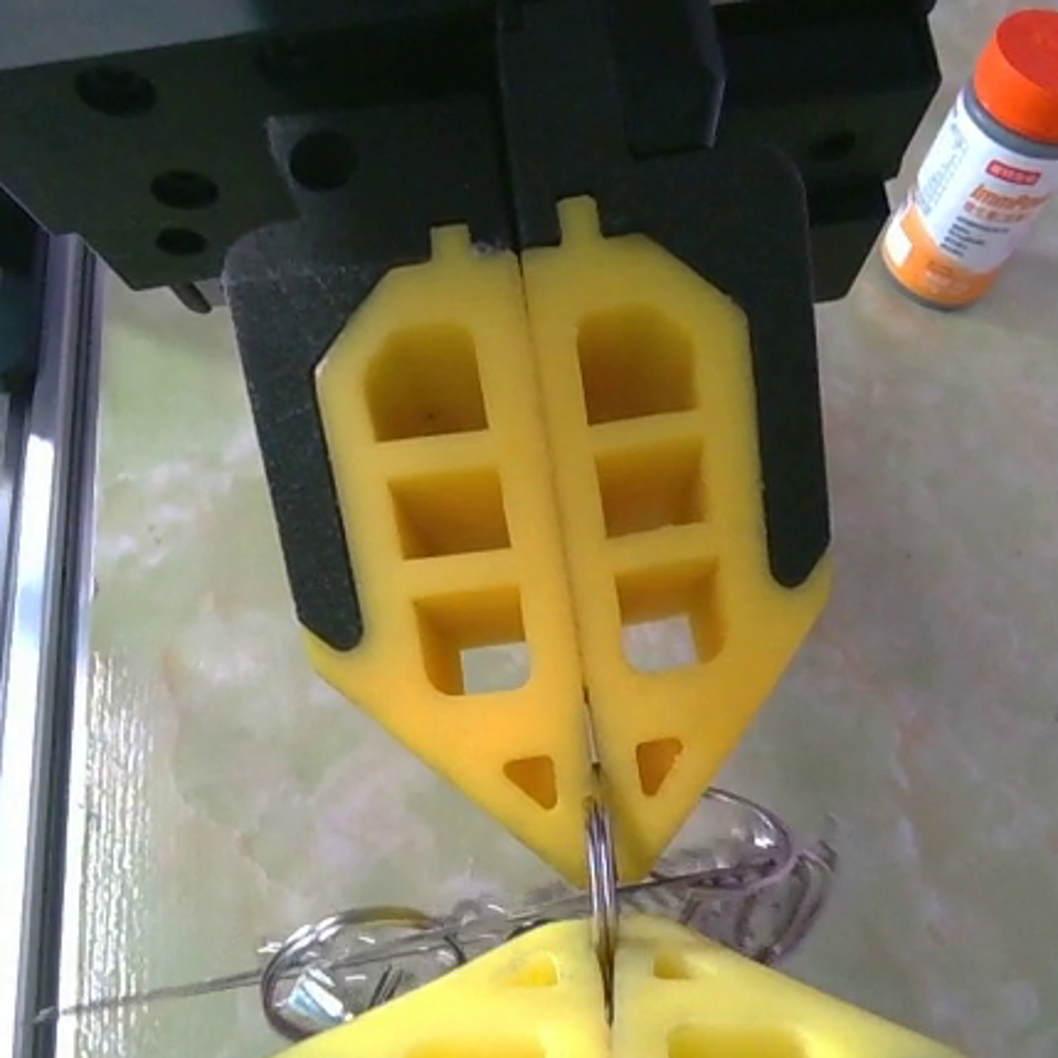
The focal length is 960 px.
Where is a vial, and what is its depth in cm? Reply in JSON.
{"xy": [1051, 72], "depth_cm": 34.2}
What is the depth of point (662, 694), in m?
0.094
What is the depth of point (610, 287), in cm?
8.8
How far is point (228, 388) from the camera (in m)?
0.360
